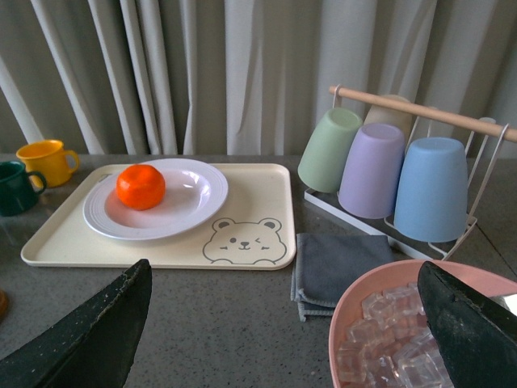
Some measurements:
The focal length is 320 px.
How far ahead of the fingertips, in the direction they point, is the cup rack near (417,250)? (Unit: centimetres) Around 26.1 cm to go.
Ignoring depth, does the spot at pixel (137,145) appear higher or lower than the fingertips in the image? The spot at pixel (137,145) is higher in the image.
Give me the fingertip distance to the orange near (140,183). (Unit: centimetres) I estimate 43.0 cm.
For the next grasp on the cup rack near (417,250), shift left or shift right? Hmm, right.
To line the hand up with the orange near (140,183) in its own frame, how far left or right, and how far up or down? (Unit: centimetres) You'd move 18.7 cm left and 15.5 cm down.
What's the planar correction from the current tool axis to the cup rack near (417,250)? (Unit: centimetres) Move 20.3 cm right and 20.5 cm down.
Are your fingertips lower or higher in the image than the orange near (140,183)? In the image, the fingertips appear lower than the orange near (140,183).
